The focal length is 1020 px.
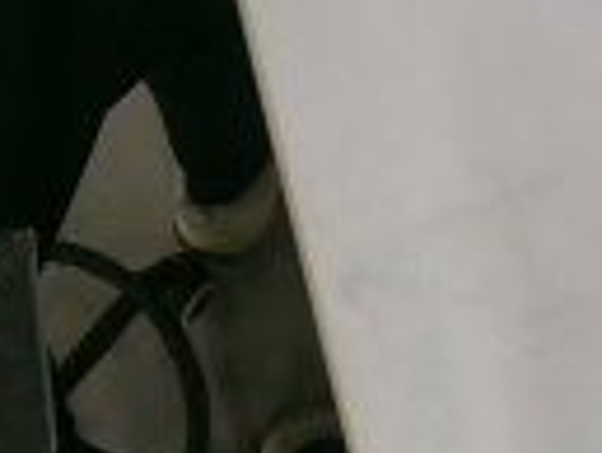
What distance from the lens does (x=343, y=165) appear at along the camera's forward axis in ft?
0.963

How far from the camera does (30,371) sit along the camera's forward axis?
92mm

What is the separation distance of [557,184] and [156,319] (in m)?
0.629

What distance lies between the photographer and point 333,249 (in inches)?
11.48

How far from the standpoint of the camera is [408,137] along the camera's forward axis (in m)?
0.292

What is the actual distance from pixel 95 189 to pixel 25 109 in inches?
22.90

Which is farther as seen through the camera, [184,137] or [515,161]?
[184,137]

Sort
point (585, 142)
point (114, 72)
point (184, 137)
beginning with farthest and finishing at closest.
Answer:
1. point (184, 137)
2. point (114, 72)
3. point (585, 142)

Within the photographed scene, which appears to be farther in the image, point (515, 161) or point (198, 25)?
point (198, 25)

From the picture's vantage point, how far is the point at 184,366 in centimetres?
87.8

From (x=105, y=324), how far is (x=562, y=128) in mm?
656

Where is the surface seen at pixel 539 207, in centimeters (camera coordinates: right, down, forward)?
(6.8, -0.5, 28.3)

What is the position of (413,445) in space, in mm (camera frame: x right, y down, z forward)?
(32, 61, 282)

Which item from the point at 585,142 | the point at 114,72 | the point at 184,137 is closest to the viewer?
the point at 585,142

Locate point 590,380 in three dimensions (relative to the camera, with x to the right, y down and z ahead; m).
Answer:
(0.081, 0.043, 0.276)

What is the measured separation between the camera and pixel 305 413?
0.917 meters

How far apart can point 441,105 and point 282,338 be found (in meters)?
0.665

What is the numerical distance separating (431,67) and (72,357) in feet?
2.172

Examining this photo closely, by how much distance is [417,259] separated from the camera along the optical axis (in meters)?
0.288

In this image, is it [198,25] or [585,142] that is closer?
[585,142]

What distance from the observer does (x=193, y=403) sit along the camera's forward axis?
2.896 ft

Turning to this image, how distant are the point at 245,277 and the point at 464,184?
0.674 meters

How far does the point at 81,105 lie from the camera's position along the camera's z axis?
451mm
